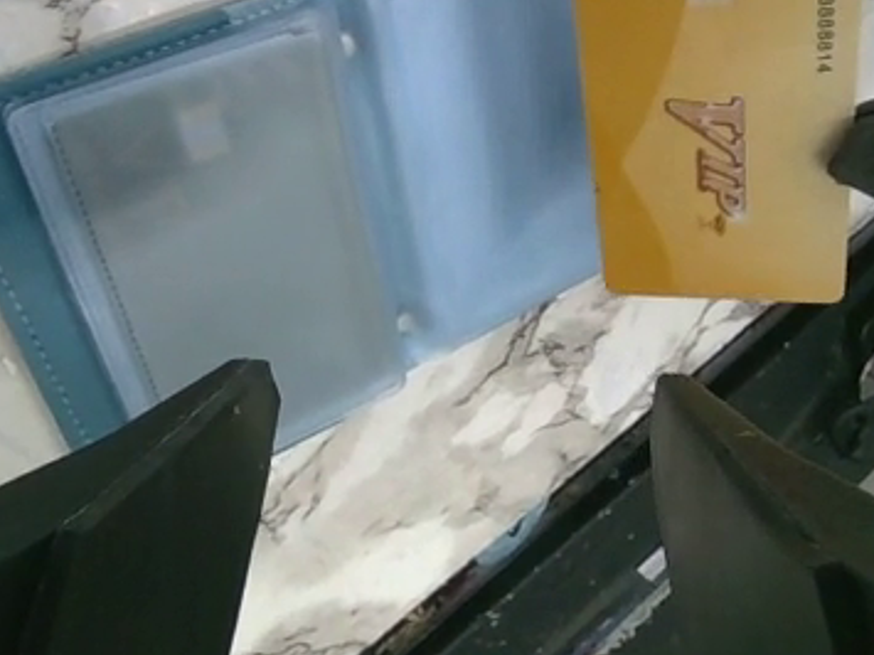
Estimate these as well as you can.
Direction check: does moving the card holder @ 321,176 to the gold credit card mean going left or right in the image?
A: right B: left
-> A
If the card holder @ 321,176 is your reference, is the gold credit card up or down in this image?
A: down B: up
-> B
